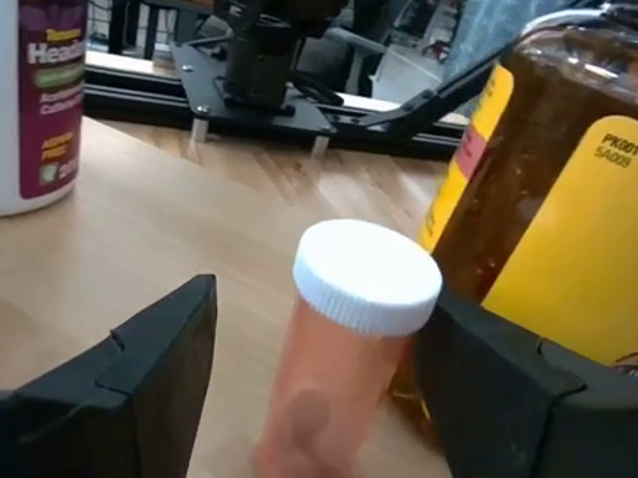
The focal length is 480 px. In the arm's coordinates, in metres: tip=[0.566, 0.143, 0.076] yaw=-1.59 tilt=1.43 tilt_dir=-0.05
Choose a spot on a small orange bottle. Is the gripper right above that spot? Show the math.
Small orange bottle: pixel (349, 334)
Where the gripper would land: (280, 420)
Error right in the picture ≈ 0.000 m
Error up in the picture ≈ -0.024 m (measured parallel to the ground, though from here the point appears above the landing spot)
Picture right, in the arm's axes = (cos(yaw), sin(yaw)) = (cos(-1.59), sin(-1.59)) = (-0.019, -1.000)
Picture up, in the arm's axes = (-sin(yaw), cos(yaw)) = (1.000, -0.019)
Move = error right × picture right + error up × picture up = 0.000 × (-0.019, -1.000) + (-0.024) × (1.000, -0.019) = (-0.024, 0.000) m
Goal = tip + move = (0.566, 0.143) + (-0.024, 0.000) = (0.542, 0.143) m
Length of the move = √((-0.024)² + 0.000²) = 0.024 m
Lined up (within 0.02 m)? 0.024 ≥ 0.02, so no
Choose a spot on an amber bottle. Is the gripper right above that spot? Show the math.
Amber bottle: pixel (606, 199)
Where the gripper would land: (280, 420)
Error right in the picture ≈ 0.048 m
Error up in the picture ≈ -0.004 m
Picture right, in the arm's axes = (cos(yaw), sin(yaw)) = (cos(-1.59), sin(-1.59)) = (-0.019, -1.000)
Picture up, in the arm's axes = (-sin(yaw), cos(yaw)) = (1.000, -0.019)
Move = error right × picture right + error up × picture up = 0.048 × (-0.019, -1.000) + (-0.004) × (1.000, -0.019) = (-0.005, -0.048) m
Goal = tip + move = (0.566, 0.143) + (-0.005, -0.048) = (0.561, 0.095) m
Length of the move = √((-0.005)² + (-0.048)²) = 0.048 m
Lined up (within 0.02 m)? 0.048 ≥ 0.02, so no
